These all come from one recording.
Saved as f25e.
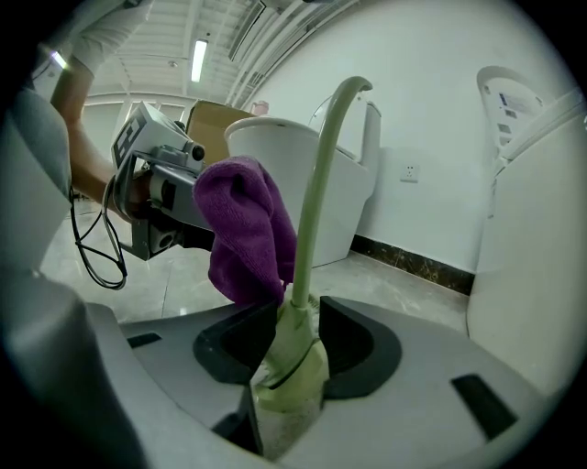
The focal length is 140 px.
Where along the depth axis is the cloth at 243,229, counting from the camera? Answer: 77 mm
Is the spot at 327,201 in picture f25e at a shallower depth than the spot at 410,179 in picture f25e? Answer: yes
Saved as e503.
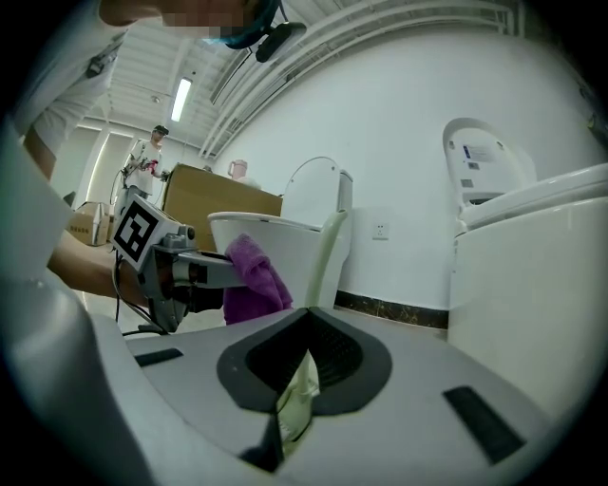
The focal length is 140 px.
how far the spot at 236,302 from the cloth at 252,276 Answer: 50 mm
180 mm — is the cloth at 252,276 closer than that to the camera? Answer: yes
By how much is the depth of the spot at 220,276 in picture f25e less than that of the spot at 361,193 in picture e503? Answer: 678 mm
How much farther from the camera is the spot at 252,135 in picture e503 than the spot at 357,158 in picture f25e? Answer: 1507 mm
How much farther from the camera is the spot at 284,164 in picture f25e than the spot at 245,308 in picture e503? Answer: 158 mm
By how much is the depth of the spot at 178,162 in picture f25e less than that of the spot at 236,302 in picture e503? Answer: 46 mm
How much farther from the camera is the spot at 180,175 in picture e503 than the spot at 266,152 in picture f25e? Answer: 172 mm
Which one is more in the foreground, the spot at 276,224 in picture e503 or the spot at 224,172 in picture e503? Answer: the spot at 276,224 in picture e503
